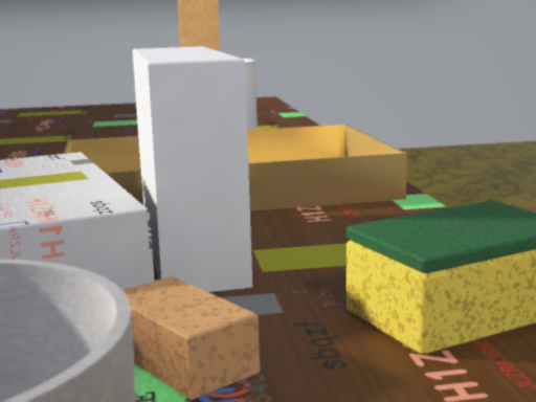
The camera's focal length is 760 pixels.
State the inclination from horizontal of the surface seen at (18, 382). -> 86 deg
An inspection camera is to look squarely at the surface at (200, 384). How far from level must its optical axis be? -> 0 deg
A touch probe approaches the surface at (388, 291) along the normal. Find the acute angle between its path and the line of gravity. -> 90 deg
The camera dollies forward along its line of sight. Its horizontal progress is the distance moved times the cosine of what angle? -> 14 deg
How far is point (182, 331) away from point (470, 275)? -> 11.5 cm
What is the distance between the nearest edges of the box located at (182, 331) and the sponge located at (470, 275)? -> 6.0 cm
